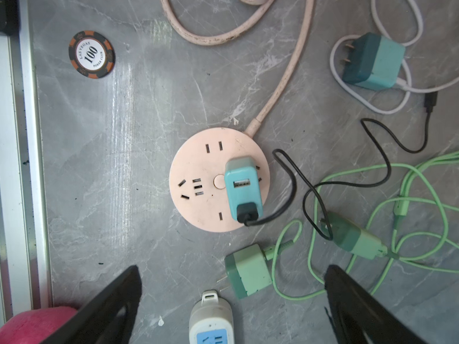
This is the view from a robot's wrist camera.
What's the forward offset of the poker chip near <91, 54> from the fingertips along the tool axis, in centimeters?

~14.9 cm

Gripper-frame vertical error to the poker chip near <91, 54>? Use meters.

up by 0.092 m

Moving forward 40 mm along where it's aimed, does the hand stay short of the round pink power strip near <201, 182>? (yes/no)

yes

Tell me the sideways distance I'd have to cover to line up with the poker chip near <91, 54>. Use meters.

left by 0.137 m

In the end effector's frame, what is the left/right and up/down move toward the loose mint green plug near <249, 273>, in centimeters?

right by 1.6 cm, down by 11.1 cm

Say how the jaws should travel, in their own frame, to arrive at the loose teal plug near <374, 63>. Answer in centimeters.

right by 13.8 cm, up by 8.4 cm, forward by 15.4 cm

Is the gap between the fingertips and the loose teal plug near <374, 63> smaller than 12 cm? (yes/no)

no

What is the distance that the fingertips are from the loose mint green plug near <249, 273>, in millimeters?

~139 mm

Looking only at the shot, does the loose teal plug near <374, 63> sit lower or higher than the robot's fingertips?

higher

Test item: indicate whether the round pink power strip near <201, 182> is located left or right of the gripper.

left

